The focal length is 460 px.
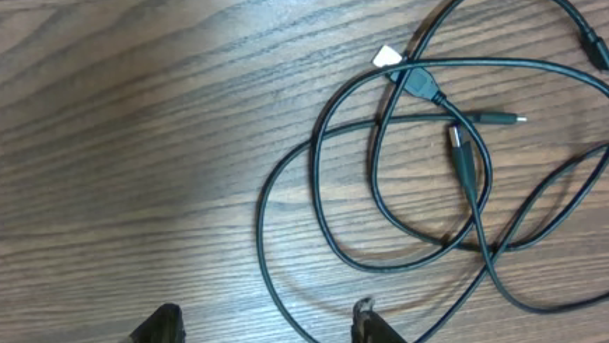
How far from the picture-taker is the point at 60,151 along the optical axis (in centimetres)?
25.0

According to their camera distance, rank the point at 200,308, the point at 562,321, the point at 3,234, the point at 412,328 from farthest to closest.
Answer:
the point at 562,321 → the point at 412,328 → the point at 200,308 → the point at 3,234

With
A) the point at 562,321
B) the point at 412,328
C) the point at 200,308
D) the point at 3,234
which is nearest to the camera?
the point at 3,234

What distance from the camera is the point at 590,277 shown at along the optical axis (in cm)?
34.8

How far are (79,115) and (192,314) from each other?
0.477 feet

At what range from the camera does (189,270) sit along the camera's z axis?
287 mm

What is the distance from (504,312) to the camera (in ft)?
1.128

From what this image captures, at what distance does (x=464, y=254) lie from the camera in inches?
12.65

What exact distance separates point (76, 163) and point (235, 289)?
0.416 ft

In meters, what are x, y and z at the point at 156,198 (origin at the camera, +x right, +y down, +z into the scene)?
(-0.090, 0.016, 0.269)

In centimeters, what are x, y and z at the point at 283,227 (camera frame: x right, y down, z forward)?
(-1.4, 3.6, 29.0)

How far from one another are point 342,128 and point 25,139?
0.182m

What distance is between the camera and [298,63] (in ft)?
0.856

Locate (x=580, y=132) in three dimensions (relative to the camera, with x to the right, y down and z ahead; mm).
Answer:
(180, -26, 308)

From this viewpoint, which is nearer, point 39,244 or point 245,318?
point 39,244

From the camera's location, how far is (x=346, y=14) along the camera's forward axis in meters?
0.257

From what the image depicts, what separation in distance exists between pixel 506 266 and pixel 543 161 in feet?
0.257

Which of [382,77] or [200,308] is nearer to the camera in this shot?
[382,77]

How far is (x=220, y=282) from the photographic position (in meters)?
0.293

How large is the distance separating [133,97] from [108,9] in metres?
0.048

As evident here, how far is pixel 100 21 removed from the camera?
0.234 metres

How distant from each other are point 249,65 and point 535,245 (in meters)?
0.236

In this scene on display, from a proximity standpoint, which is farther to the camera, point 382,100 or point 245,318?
point 245,318
